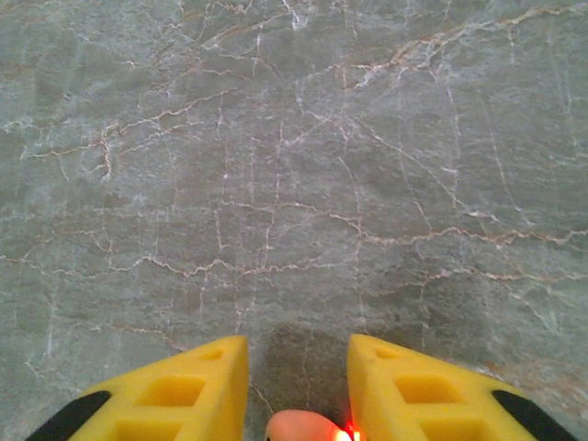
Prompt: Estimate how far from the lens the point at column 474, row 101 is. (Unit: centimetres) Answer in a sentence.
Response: The camera is separated from the point at column 474, row 101 by 9.7 cm.

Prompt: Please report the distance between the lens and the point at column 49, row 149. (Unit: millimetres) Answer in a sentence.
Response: The point at column 49, row 149 appears at a camera distance of 146 mm.

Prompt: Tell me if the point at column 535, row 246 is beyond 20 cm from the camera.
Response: no

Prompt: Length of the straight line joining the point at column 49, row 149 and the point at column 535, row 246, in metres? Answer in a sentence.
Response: The vector from the point at column 49, row 149 to the point at column 535, row 246 has a length of 0.174 m.

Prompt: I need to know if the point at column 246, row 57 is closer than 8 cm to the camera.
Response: no

